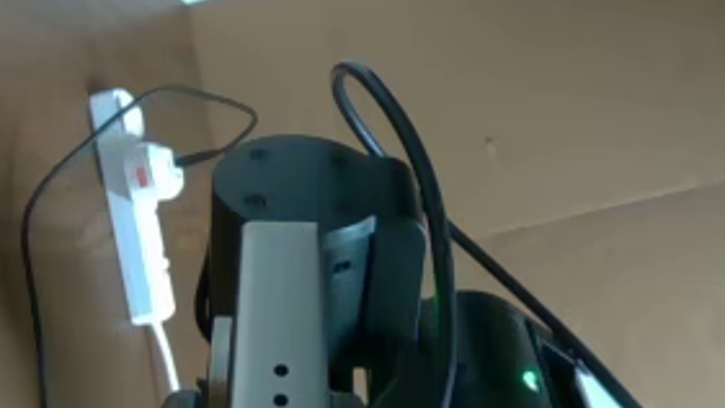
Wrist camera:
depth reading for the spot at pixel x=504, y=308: 35 centimeters
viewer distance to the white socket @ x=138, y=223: 72 centimeters
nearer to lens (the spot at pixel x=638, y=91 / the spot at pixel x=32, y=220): The spot at pixel x=32, y=220
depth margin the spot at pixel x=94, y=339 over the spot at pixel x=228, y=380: 55 centimeters
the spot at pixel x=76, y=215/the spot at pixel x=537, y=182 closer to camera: The spot at pixel x=76, y=215
